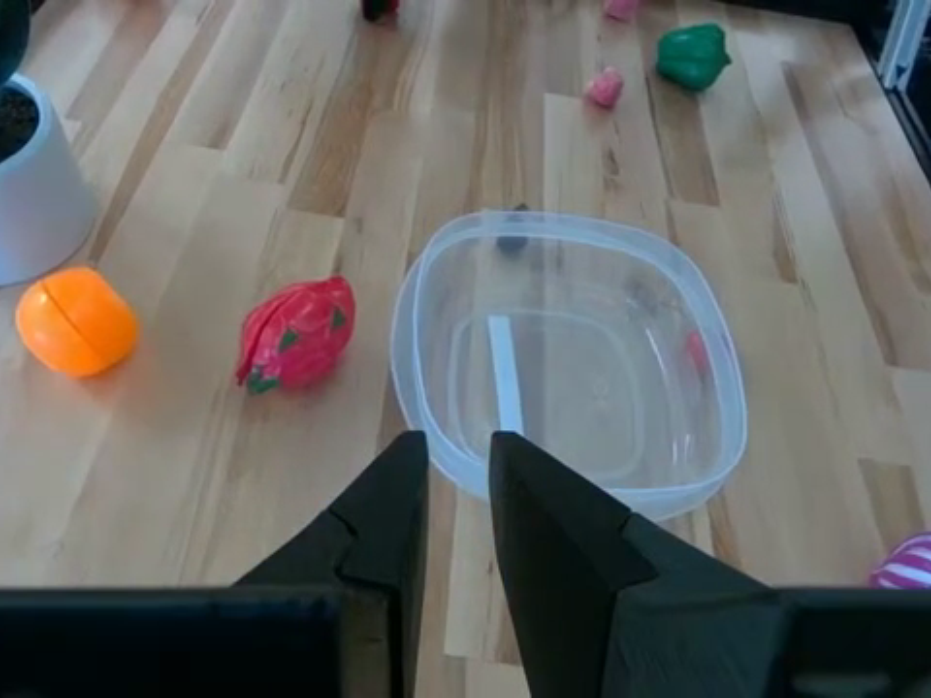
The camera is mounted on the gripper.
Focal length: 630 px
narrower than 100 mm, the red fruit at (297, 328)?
yes
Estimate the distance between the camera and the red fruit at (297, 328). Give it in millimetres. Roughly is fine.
The red fruit at (297, 328) sits about 301 mm away.
